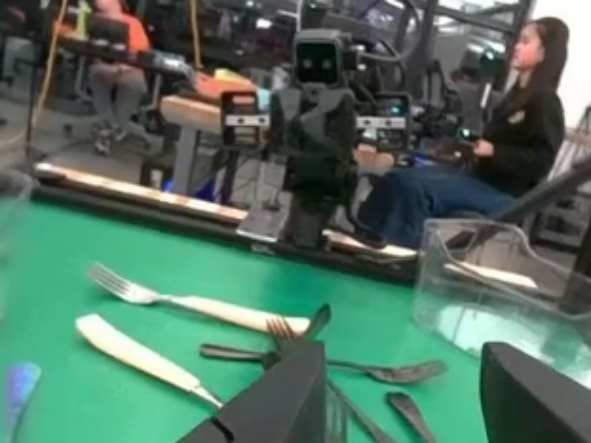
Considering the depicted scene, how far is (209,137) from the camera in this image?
2.351 meters

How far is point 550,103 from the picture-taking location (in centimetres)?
238.5

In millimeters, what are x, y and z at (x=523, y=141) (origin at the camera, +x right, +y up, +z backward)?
(904, 315, -2380)

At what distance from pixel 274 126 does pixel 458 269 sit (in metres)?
0.236

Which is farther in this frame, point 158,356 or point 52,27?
point 52,27

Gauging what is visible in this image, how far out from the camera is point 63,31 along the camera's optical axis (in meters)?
4.230

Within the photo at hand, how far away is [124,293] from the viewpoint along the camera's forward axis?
1.837 ft

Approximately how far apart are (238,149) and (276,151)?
4.6 cm

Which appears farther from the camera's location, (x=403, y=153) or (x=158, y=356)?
(x=403, y=153)

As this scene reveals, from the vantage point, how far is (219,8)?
4704 mm

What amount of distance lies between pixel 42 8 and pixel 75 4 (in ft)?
0.652

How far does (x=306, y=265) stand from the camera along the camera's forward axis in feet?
2.445

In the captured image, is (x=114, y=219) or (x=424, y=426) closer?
(x=424, y=426)

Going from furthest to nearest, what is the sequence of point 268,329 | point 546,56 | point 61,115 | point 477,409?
point 61,115, point 546,56, point 268,329, point 477,409

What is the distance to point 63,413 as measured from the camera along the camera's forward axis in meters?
0.387

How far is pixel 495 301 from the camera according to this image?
23.81 inches

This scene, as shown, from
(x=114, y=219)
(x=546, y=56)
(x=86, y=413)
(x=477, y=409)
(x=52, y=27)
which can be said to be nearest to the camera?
(x=86, y=413)

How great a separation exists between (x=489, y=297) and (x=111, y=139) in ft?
15.311

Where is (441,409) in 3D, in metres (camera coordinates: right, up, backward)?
(0.119, -0.153, -0.482)

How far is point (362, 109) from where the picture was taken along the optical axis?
63.2cm

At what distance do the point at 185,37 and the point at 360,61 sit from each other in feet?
14.104

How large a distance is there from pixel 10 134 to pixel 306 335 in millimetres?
4504

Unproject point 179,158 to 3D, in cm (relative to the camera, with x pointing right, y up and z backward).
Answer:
(-41.0, 22.3, -228.6)
